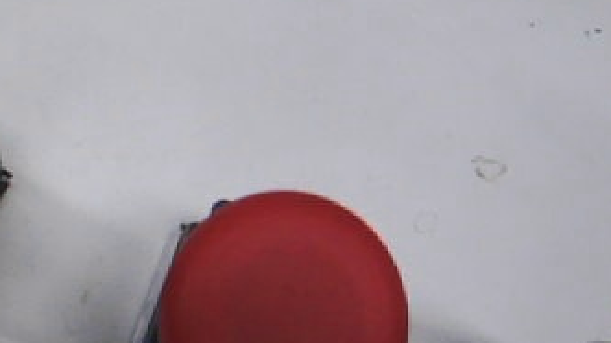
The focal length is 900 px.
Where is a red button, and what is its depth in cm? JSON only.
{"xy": [281, 299], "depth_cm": 13.5}
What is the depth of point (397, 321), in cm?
14.1
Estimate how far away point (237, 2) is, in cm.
22.6
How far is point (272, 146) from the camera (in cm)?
22.0
